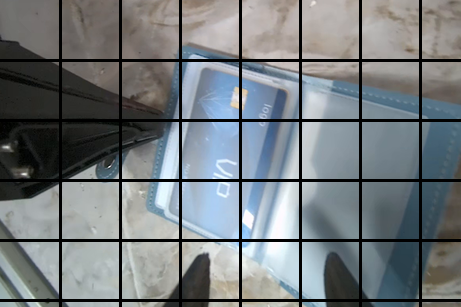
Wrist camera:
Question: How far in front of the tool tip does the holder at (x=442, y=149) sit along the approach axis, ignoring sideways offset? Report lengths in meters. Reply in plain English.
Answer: 0.029 m from the fingertips.

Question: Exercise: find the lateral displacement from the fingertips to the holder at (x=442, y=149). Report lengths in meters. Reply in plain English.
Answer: 0.070 m to the right, roughly.

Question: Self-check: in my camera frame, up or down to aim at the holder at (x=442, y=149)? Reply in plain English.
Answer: It has to go up to point at the holder at (x=442, y=149).

